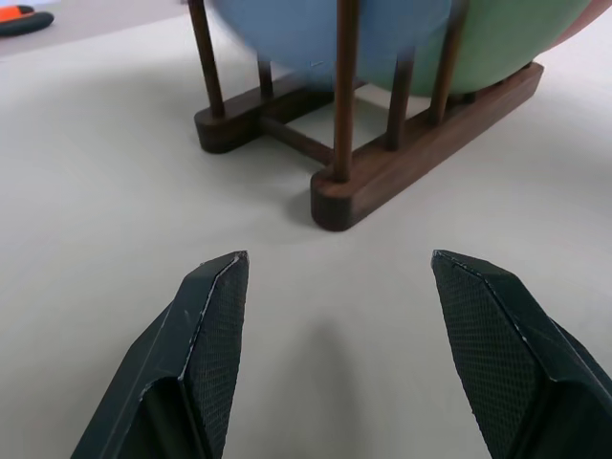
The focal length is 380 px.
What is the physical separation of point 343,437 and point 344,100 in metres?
0.121

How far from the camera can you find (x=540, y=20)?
0.165 m

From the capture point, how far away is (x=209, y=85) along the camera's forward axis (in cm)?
21.4

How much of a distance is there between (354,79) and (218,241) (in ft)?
0.291

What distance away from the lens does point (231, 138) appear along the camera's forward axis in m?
0.224

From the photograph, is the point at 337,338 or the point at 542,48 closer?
the point at 337,338

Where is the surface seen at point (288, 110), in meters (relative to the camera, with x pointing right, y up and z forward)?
(-0.012, 0.080, 0.247)

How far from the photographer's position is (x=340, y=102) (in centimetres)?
15.3

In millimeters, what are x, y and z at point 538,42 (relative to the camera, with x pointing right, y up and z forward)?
(111, 91, 178)

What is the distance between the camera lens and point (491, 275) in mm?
77

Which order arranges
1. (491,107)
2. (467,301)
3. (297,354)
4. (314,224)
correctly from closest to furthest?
(467,301), (297,354), (314,224), (491,107)

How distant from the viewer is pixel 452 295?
0.301 ft

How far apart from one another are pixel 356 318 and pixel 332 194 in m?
0.060

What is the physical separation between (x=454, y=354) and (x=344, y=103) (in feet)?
0.345

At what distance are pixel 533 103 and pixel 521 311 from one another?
249mm

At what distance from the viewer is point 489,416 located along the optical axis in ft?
0.238

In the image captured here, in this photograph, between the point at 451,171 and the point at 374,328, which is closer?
the point at 374,328

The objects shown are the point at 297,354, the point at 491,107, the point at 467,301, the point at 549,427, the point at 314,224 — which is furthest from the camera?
the point at 491,107

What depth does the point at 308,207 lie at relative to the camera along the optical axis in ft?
0.613

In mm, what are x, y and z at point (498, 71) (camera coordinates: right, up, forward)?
(101, 85, 197)

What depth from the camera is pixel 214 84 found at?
21.4 cm

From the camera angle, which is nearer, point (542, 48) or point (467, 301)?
point (467, 301)

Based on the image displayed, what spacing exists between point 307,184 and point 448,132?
3.28 inches
